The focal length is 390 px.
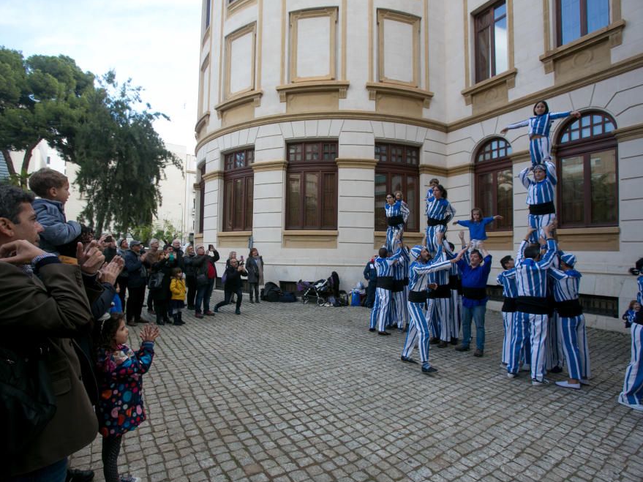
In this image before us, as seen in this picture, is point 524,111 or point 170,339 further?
point 524,111

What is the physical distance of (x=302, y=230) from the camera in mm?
13800

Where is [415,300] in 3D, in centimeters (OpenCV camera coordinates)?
(144, 91, 595)

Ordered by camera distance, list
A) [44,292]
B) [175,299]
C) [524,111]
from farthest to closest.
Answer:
[524,111] > [175,299] > [44,292]

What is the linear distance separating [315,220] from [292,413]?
9961 mm

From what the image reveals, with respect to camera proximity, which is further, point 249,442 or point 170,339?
point 170,339

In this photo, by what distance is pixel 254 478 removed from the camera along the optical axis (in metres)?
3.09

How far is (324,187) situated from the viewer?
13.9 meters

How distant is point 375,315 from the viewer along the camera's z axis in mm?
8562

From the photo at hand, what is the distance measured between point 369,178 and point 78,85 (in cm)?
2537

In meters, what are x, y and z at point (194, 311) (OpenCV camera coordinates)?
(-3.58, 1.99, 10.82)

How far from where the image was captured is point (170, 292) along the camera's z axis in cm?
888

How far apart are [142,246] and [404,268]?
6.71 m

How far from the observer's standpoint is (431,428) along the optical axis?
3973 millimetres

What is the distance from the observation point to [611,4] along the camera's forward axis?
965 cm

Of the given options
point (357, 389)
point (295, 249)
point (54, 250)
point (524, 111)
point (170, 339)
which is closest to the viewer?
point (54, 250)

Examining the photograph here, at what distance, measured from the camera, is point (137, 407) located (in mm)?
2797

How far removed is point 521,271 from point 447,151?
974 centimetres

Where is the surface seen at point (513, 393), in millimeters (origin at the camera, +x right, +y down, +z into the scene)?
(2485, 1974, 5006)

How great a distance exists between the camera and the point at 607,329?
915 cm

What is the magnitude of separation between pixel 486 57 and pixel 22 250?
14.9 m

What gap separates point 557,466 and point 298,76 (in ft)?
44.9

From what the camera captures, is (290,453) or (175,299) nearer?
(290,453)
